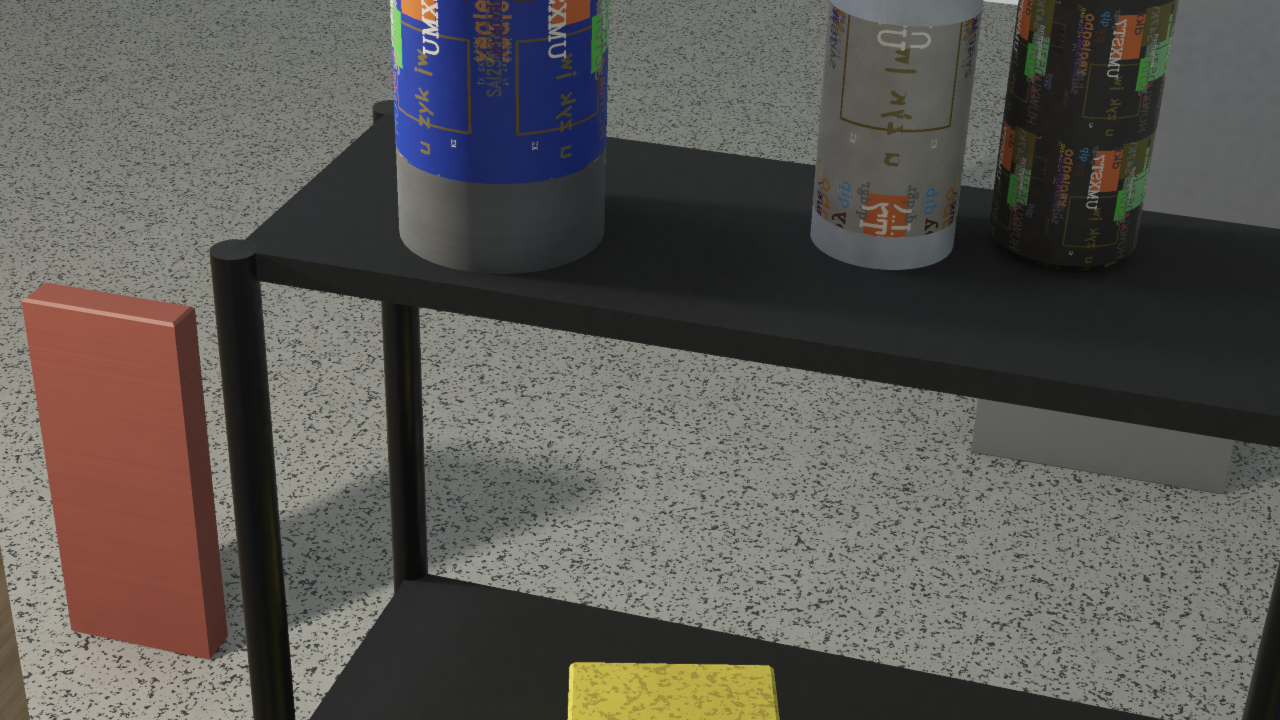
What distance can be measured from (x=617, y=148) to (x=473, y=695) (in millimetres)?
295

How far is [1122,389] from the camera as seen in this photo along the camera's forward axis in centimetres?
69.2

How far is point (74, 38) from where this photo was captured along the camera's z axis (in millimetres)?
4835

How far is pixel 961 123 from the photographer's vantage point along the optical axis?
75.6 cm

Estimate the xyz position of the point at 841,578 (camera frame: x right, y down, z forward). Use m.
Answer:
(0.309, 0.335, 2.846)

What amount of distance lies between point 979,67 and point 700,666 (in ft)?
13.48

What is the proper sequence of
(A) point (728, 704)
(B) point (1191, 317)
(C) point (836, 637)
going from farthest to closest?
1. (C) point (836, 637)
2. (A) point (728, 704)
3. (B) point (1191, 317)

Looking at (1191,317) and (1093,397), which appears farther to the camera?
(1191,317)

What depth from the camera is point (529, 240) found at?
75.6 centimetres

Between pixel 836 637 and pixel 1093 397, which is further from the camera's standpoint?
pixel 836 637

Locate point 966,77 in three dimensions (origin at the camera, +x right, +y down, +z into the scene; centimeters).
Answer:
(13.1, -11.3, 74.6)

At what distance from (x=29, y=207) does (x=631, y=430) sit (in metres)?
1.53

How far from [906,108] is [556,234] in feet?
0.49

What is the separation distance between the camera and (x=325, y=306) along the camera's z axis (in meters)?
3.58

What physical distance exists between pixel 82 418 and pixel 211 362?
89.6cm

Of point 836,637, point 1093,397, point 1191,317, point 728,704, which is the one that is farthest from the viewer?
point 836,637

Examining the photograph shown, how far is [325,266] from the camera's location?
764 mm

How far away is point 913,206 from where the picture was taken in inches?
29.95

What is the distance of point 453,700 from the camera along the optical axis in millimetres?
955

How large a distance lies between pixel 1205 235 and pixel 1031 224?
3.83 inches

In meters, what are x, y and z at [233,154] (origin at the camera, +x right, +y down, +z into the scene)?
(-0.919, -0.465, 4.203)

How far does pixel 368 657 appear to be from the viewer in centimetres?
98.4
